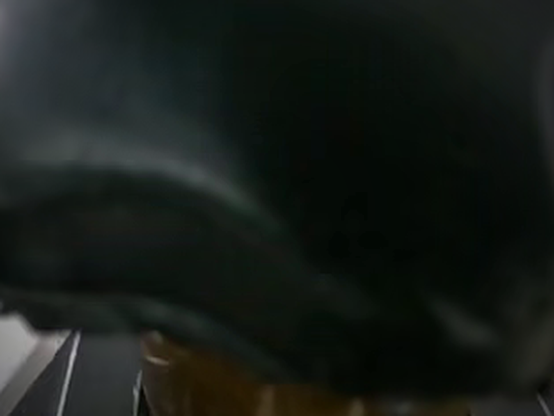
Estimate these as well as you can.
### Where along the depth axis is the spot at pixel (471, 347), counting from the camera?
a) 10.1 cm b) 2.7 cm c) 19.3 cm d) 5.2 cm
d) 5.2 cm

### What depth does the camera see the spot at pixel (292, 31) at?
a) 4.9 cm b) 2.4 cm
a) 4.9 cm

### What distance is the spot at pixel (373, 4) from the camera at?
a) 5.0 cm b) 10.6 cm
a) 5.0 cm

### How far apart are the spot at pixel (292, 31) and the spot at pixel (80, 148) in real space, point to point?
1.7 cm

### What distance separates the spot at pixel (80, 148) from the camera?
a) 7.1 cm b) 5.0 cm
b) 5.0 cm

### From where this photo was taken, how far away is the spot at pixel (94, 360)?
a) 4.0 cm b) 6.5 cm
b) 6.5 cm

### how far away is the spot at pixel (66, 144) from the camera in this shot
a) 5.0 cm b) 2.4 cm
a) 5.0 cm

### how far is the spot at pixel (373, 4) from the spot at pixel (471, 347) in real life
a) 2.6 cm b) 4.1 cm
a) 2.6 cm

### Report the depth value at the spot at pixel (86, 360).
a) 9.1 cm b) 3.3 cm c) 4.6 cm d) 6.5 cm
d) 6.5 cm

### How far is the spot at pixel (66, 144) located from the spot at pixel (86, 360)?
2.5 cm

